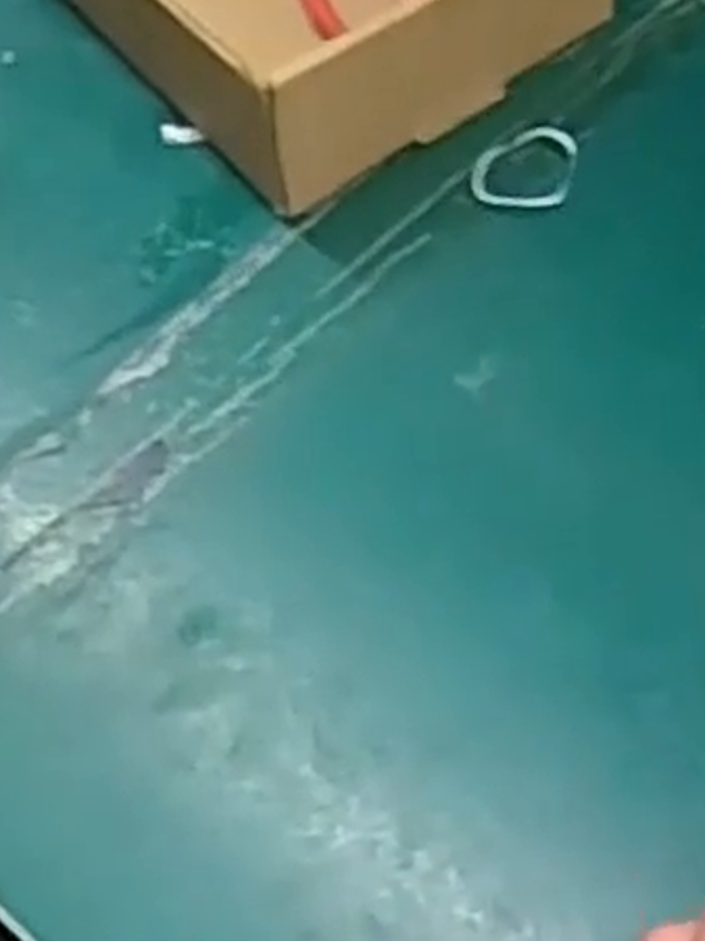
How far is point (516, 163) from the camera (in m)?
0.592
